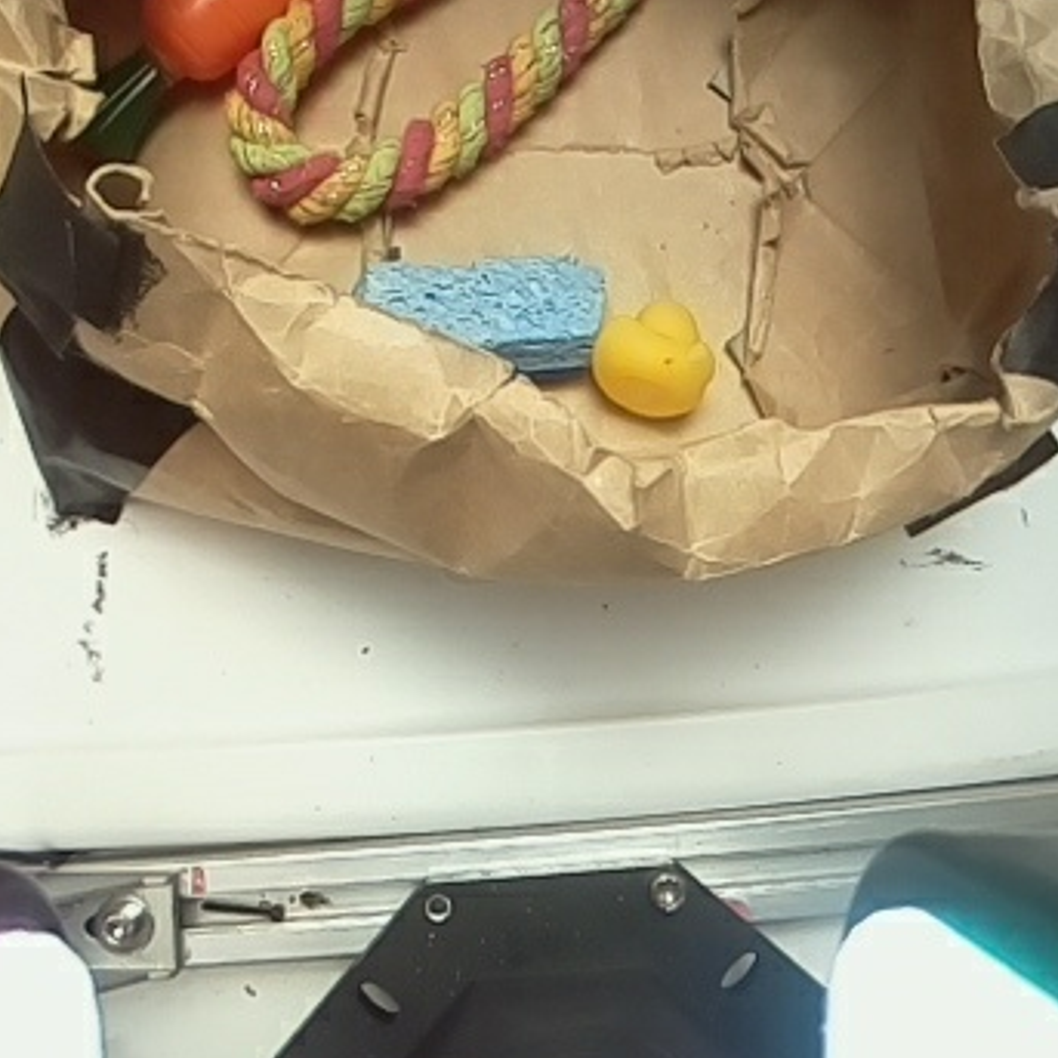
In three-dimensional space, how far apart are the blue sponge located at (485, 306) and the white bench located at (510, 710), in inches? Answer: ~4.3 inches
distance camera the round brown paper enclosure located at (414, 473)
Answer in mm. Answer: ~189 millimetres
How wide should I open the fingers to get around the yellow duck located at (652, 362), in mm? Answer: ~33 millimetres
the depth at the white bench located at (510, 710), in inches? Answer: ~11.0 inches
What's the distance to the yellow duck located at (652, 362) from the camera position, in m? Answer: ~0.268 metres
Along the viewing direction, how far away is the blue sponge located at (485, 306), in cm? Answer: ~26.7 centimetres
